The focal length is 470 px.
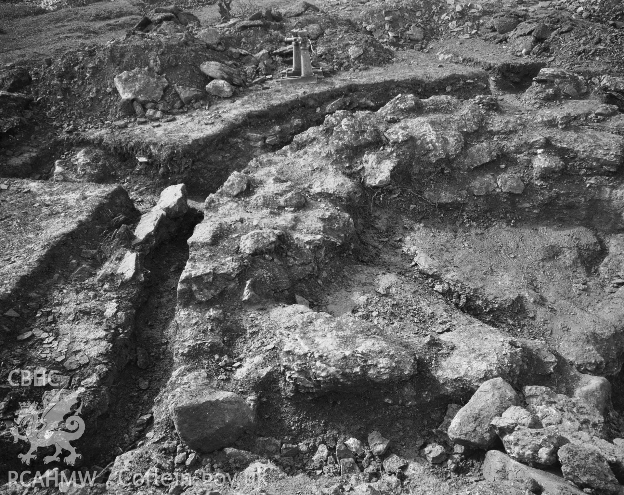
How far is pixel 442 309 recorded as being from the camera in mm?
4848

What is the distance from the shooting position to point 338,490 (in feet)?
11.2

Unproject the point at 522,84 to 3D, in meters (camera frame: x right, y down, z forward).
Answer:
(3.62, -2.80, 8.09)

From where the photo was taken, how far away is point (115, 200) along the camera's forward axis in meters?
6.06

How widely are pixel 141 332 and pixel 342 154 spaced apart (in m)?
3.31

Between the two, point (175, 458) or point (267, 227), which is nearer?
point (175, 458)

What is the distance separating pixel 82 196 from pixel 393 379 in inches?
178

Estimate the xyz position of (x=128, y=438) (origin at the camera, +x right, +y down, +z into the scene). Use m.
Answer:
(-1.59, 1.65, 4.06)

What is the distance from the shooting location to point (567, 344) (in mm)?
4879

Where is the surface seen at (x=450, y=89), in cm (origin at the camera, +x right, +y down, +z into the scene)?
(232, -265, 788)

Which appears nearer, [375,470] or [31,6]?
[375,470]

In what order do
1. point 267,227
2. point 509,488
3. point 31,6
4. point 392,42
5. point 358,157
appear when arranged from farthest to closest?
point 31,6
point 392,42
point 358,157
point 267,227
point 509,488

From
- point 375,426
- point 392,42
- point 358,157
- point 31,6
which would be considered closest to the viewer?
point 375,426

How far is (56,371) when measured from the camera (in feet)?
14.0

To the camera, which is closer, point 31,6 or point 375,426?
point 375,426

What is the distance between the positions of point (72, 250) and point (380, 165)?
3.85 m

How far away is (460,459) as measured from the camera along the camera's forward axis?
3701 millimetres

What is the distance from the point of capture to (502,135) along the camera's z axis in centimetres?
614

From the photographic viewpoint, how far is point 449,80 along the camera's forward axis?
7.88 m

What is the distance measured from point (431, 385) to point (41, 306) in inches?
154

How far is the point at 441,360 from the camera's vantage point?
4.20 metres

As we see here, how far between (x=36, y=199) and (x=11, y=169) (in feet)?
4.42

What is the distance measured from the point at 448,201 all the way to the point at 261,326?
2.99 metres
